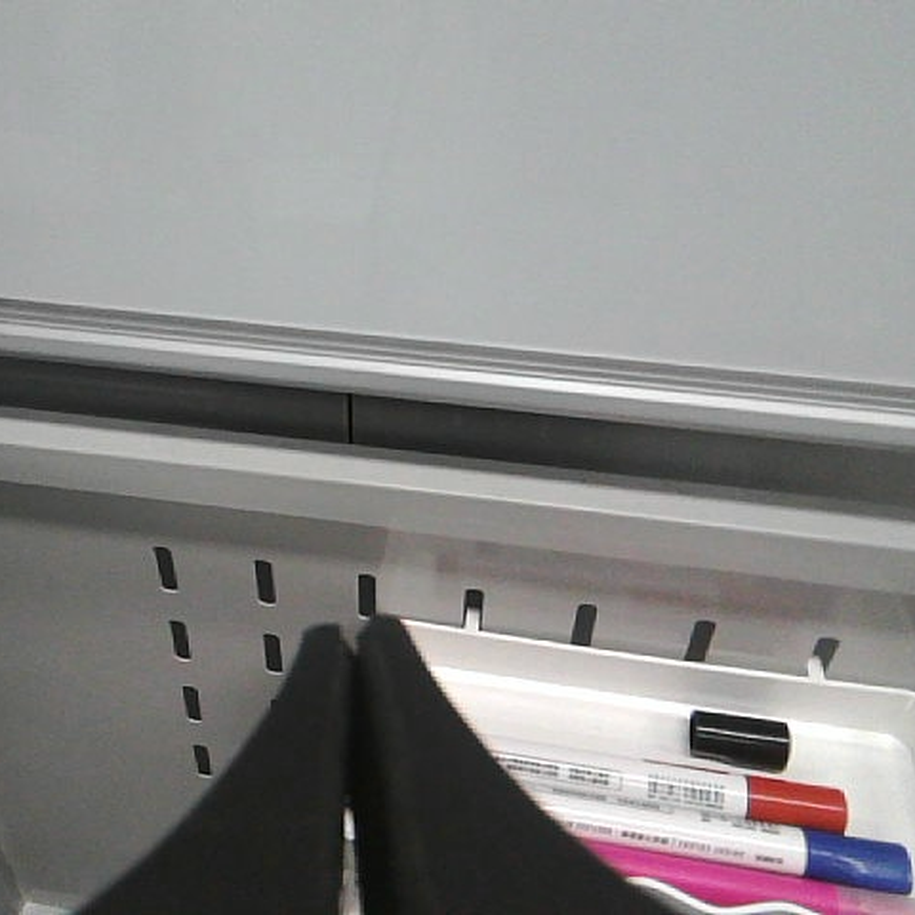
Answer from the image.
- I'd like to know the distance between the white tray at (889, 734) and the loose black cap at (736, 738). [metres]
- It comes to 0.051 metres.
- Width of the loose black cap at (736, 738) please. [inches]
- It's about 0.6 inches across.
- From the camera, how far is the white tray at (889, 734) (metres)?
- I'd say 0.323 metres.
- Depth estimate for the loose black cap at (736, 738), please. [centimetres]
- 32.6 centimetres from the camera.
